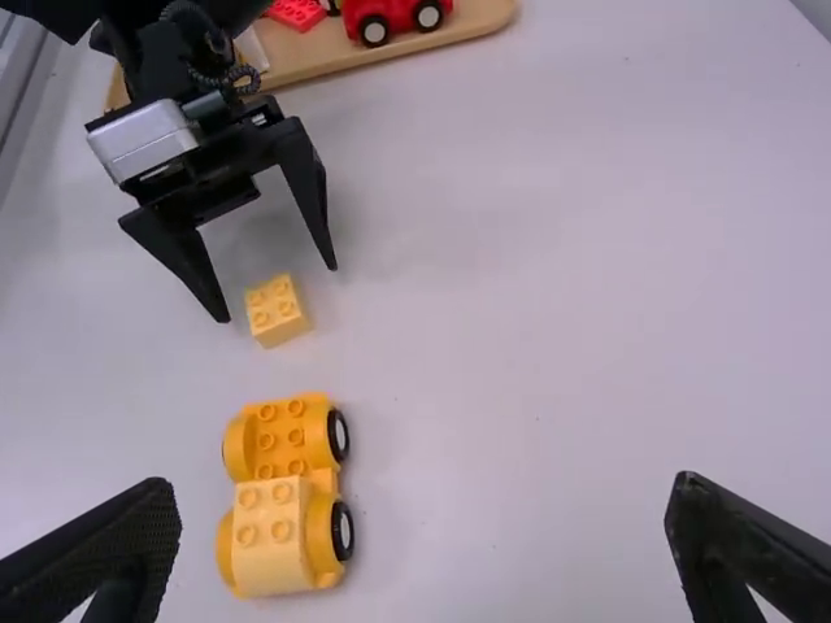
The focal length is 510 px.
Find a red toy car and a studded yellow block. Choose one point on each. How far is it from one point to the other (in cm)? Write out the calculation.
Red toy car: at (370, 20), depth ≈ 42.5 cm
Studded yellow block: at (278, 318), depth ≈ 30.6 cm
Difference in the image plane ≈ 25.5 cm
Depth difference = 42.5 - 30.6 = 11.9 cm
Straight-line distance = sqrt(difference in the image plane^2 + depth difference^2) = sqrt(25.5^2 + 11.9^2) = 28.1 cm
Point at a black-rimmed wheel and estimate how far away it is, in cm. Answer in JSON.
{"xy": [342, 515], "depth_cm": 24.3}
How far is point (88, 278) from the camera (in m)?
0.37
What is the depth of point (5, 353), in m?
0.35
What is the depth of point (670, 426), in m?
0.26
